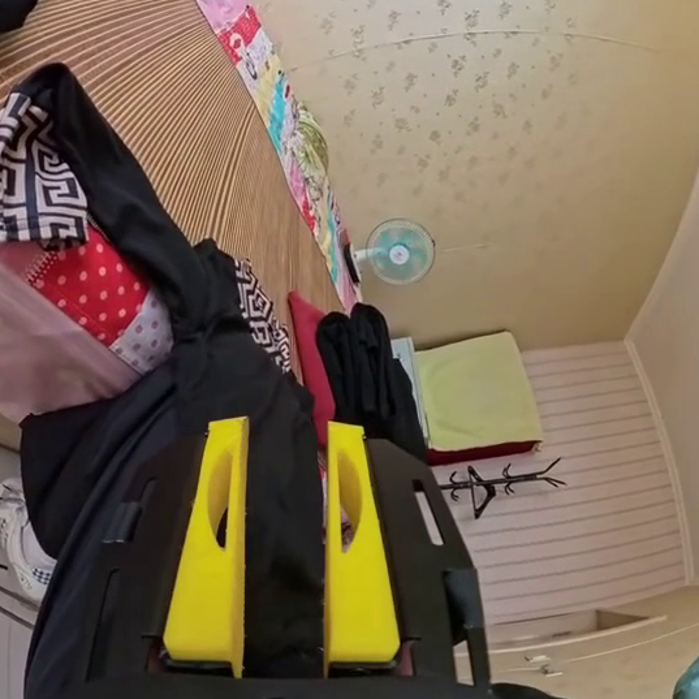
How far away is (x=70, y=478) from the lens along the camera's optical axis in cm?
41.2

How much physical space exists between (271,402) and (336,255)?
5.532 feet

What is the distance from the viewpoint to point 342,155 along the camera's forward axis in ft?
6.92

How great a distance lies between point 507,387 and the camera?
122.76 inches

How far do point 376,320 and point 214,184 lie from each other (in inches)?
22.62

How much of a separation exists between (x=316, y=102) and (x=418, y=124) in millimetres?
574

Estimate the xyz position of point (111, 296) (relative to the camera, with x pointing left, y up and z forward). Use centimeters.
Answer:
(26.5, 7.3, 36.6)

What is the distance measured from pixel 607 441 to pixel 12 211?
3.97m

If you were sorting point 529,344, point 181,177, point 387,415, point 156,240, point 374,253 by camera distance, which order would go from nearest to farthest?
point 156,240 < point 181,177 < point 387,415 < point 374,253 < point 529,344

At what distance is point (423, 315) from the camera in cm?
326.5

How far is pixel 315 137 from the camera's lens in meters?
1.79

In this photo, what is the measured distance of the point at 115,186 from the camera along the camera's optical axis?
35.3 centimetres

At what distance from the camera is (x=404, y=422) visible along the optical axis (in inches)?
40.53

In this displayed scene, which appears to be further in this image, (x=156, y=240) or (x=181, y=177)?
(x=181, y=177)

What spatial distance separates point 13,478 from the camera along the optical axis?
2.107ft

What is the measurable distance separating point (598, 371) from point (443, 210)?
92.72 inches

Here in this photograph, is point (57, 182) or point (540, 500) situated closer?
point (57, 182)

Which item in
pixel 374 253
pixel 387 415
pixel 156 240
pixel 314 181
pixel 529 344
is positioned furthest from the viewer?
pixel 529 344

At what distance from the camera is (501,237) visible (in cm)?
261.5

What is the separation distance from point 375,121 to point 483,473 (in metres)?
2.77

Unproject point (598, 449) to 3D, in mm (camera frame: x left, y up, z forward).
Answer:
(-2342, -789, 2956)

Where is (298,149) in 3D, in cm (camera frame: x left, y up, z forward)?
(20.3, 94.6, 161.9)

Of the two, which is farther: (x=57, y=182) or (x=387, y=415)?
(x=387, y=415)
